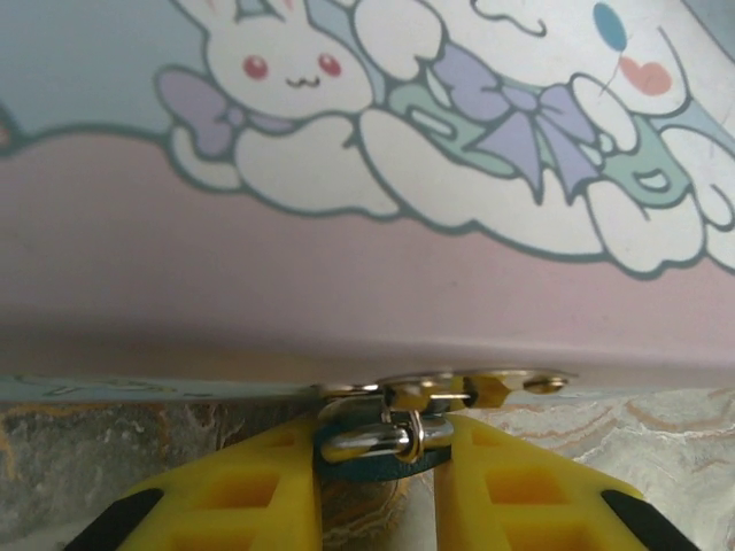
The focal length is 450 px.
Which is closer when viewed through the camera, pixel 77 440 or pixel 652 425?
pixel 77 440

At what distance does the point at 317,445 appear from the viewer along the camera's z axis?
77mm

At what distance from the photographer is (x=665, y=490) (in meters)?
0.134

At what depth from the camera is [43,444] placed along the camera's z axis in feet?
0.268

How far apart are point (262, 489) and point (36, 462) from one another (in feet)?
0.147

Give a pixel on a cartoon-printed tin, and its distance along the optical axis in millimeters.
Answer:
[345, 264], 49 millimeters

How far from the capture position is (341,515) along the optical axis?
0.320 feet

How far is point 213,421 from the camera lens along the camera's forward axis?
0.308 ft

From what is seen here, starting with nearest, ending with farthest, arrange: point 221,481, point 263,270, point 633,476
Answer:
point 263,270 < point 221,481 < point 633,476

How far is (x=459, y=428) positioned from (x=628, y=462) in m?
0.083

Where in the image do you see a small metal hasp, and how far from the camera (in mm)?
[459,385], 65 mm

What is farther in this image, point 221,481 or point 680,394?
point 680,394

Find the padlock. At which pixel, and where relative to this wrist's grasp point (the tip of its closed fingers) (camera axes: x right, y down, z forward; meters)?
(370, 443), offset (-0.001, -0.008, -0.021)

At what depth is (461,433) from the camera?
0.081 metres

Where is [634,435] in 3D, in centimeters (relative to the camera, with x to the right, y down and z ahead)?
(8.3, 4.9, 13.7)

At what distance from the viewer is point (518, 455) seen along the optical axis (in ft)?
0.240

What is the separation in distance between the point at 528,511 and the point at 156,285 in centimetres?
5.3

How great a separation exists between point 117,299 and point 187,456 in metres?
0.061

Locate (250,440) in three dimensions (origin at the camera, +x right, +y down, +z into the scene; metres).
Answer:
(-0.020, 0.029, 0.080)

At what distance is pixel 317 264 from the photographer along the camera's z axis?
1.88 inches
